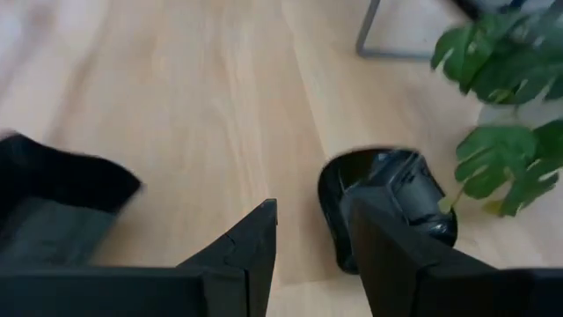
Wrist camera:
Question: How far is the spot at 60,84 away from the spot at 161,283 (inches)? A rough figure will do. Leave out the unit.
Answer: 10

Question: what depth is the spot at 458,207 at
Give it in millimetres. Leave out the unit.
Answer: 216

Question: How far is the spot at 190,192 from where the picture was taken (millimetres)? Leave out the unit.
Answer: 189

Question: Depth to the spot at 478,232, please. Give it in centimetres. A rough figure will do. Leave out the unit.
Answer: 20

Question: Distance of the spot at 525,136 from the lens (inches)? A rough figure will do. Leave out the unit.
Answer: 7

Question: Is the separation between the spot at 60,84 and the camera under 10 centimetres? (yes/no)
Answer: No

